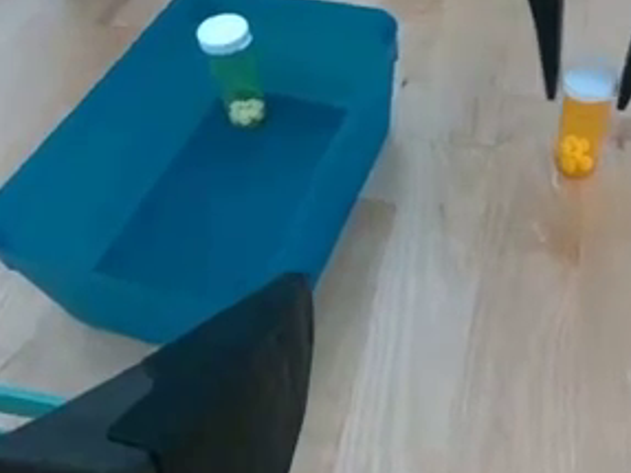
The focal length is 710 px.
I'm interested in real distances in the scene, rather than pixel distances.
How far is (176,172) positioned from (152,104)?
0.04m

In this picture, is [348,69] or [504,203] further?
[348,69]

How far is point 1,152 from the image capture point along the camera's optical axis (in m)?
0.43

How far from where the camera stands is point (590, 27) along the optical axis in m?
0.43

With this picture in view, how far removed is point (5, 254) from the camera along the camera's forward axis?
297mm

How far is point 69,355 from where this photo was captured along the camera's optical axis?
340 millimetres

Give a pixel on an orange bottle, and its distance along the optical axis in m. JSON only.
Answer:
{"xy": [585, 130], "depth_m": 0.331}

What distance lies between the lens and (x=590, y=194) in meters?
0.35

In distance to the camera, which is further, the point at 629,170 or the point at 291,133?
the point at 291,133

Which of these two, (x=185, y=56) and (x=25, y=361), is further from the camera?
(x=185, y=56)

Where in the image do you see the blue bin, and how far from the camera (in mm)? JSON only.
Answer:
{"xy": [137, 221], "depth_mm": 382}

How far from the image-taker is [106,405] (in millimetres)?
71

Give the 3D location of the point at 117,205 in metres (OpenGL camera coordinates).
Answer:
(-0.097, 0.016, -0.375)

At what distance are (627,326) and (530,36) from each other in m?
0.21

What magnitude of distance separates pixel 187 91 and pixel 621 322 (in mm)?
258

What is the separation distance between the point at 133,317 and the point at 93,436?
0.25 metres

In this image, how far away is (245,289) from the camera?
344mm

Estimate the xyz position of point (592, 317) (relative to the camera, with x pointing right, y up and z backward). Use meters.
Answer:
(0.124, -0.037, -0.307)

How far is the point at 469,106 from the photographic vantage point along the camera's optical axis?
0.40 m
